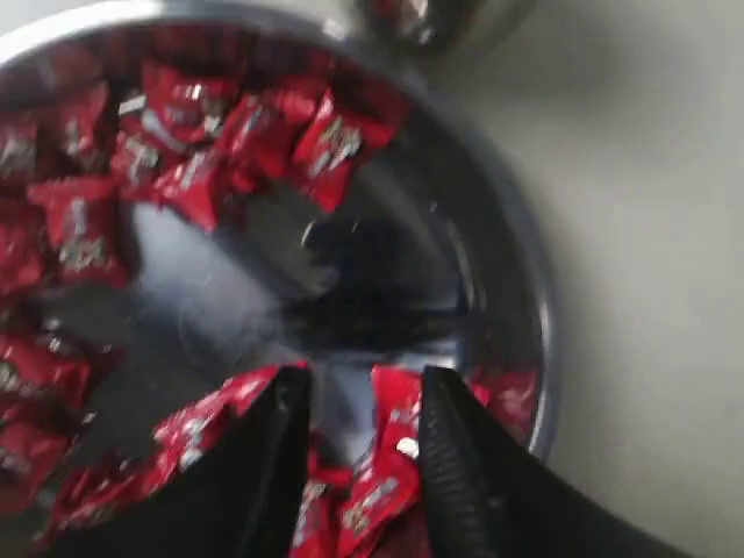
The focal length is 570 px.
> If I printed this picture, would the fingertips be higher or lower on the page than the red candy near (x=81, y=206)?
lower
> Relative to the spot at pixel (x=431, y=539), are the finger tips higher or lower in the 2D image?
higher
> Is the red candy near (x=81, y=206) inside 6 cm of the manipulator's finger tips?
no
